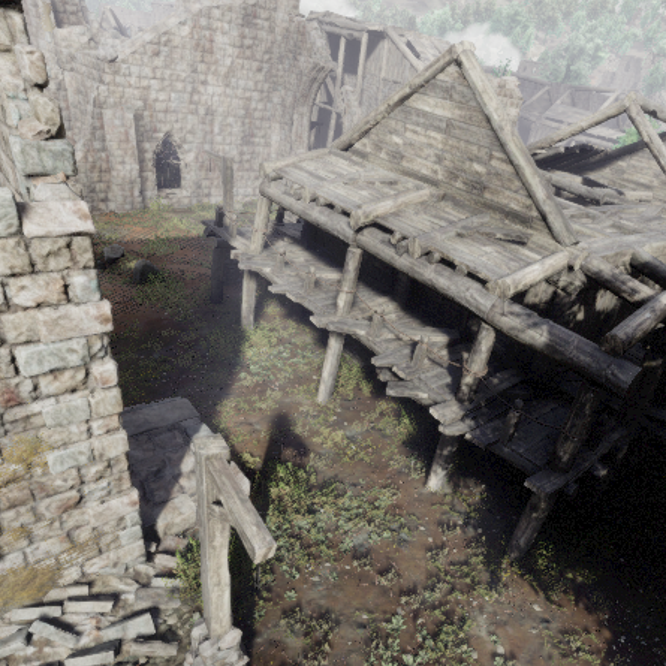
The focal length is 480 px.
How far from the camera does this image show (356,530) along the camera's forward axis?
9927mm

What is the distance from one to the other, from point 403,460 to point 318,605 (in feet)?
14.8

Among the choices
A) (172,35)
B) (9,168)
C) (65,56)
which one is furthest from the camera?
(65,56)

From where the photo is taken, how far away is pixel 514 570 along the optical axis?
29.9 ft

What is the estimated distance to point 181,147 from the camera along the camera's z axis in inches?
1131

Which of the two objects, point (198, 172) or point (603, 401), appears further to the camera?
point (198, 172)

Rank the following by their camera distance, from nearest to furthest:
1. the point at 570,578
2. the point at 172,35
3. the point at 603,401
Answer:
the point at 570,578 → the point at 603,401 → the point at 172,35

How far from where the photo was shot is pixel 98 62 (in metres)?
25.4

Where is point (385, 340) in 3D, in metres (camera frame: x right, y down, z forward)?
(1.37, 0.24, 12.02)

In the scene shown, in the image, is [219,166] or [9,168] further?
[219,166]

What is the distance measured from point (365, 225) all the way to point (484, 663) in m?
9.47

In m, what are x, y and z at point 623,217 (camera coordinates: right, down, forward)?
(9.09, -3.55, 14.57)

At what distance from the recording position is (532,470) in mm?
8606

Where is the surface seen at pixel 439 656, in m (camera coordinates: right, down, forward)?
(1.84, 5.61, 7.54)

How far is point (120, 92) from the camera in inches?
1016

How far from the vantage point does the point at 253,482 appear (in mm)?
11057

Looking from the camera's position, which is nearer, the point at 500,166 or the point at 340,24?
the point at 500,166

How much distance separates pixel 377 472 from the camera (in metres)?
11.5

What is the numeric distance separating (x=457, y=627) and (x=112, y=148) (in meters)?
26.5

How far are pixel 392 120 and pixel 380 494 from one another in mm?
9997

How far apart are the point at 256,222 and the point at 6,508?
10.6 meters

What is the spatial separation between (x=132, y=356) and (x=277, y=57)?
21491 mm

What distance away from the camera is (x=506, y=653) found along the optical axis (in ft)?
25.0
